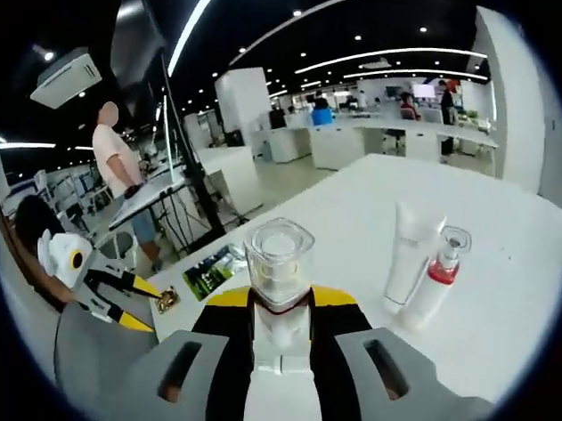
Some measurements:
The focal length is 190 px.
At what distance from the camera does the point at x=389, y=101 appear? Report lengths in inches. 151.5
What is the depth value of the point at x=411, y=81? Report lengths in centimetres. 320.6
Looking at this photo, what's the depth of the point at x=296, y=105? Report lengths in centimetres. 510.4
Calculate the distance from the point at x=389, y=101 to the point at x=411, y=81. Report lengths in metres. 0.948
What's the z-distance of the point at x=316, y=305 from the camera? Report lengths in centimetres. 8.2
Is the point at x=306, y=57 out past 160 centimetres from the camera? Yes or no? Yes.
